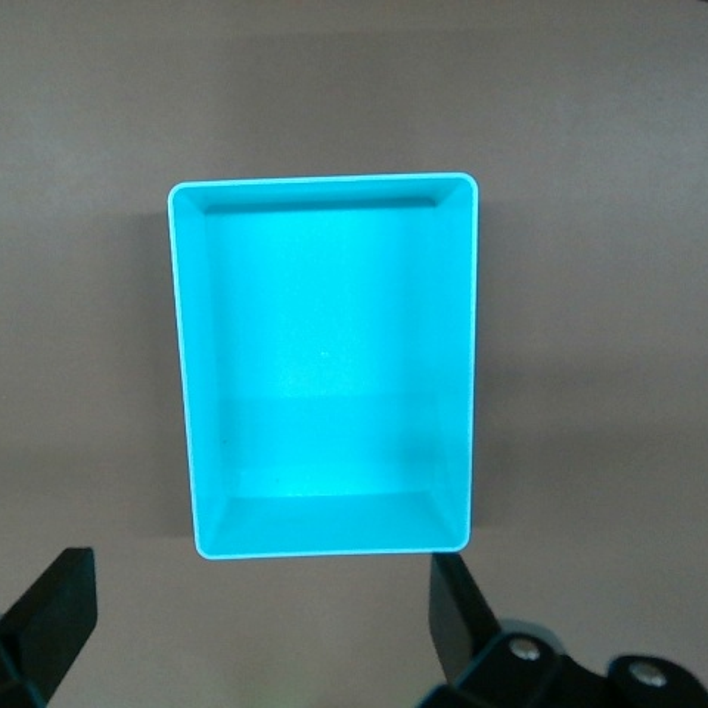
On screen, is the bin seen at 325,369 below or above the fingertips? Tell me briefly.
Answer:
The bin seen at 325,369 appears above the fingertips in the shot.
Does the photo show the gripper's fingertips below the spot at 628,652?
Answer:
No.
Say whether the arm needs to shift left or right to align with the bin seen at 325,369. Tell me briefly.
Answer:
The bin seen at 325,369? right.
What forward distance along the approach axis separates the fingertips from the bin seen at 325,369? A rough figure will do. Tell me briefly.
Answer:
About 40 cm.
